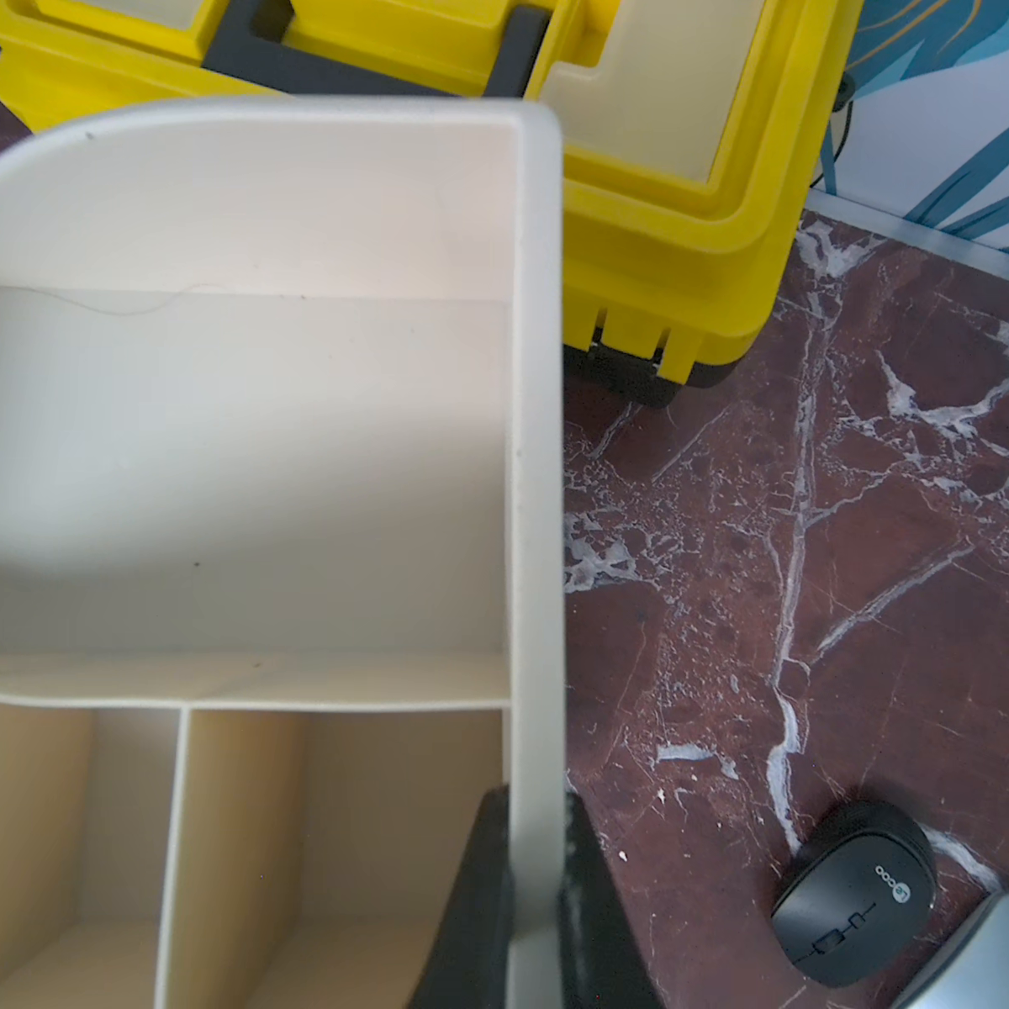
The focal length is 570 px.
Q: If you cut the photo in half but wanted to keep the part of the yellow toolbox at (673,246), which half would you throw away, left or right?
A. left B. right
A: A
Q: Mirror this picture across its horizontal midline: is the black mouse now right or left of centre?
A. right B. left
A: A
